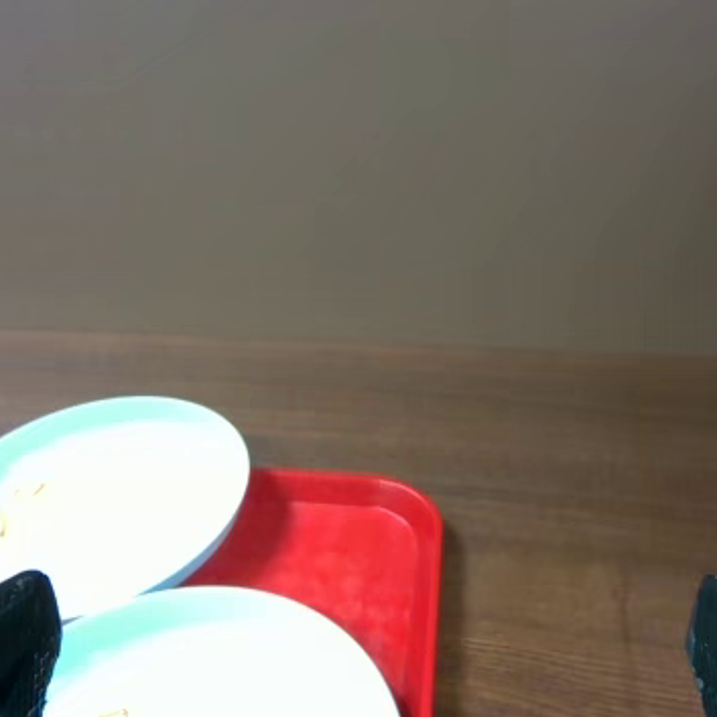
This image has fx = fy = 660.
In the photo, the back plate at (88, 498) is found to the left of the gripper.
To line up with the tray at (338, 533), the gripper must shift left.
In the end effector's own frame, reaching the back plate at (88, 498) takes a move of 176 millimeters to the left, 171 millimeters down and 258 millimeters forward.
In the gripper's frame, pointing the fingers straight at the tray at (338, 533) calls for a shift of 22 millimeters to the left and 176 millimeters down.
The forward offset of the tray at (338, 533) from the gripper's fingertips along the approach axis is 233 millimeters.
